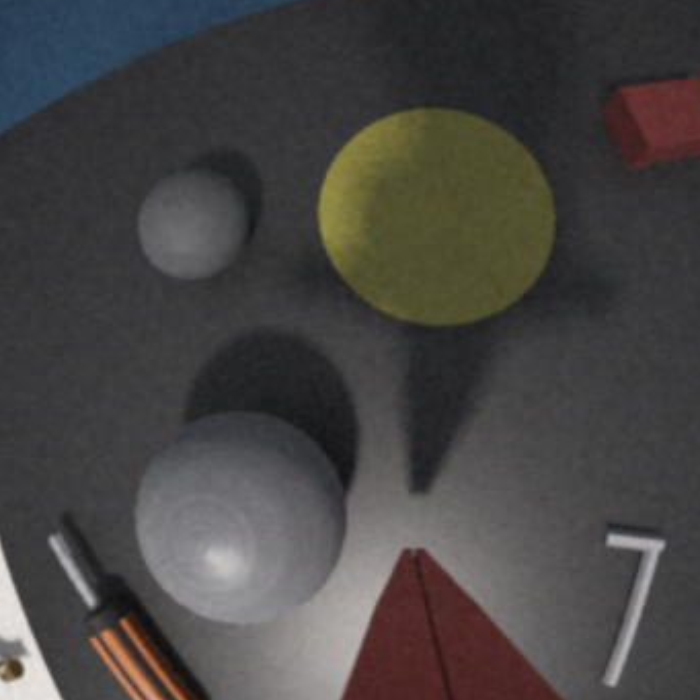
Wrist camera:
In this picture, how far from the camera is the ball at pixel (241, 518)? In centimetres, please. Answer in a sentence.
In camera coordinates, the ball at pixel (241, 518) has a depth of 12.0 centimetres.
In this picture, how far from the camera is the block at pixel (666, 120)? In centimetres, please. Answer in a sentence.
In camera coordinates, the block at pixel (666, 120) has a depth of 15.9 centimetres.
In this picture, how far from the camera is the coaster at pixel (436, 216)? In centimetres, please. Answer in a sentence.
In camera coordinates, the coaster at pixel (436, 216) has a depth of 18.3 centimetres.
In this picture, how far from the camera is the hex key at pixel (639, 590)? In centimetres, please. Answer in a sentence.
In camera coordinates, the hex key at pixel (639, 590) has a depth of 16.1 centimetres.
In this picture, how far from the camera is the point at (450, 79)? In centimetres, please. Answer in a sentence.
In camera coordinates, the point at (450, 79) has a depth of 19.2 centimetres.
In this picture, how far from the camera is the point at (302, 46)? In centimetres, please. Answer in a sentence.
In camera coordinates, the point at (302, 46) has a depth of 20.0 centimetres.
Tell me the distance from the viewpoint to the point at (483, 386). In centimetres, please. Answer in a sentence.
The distance between the camera and the point at (483, 386) comes out to 18.0 centimetres.
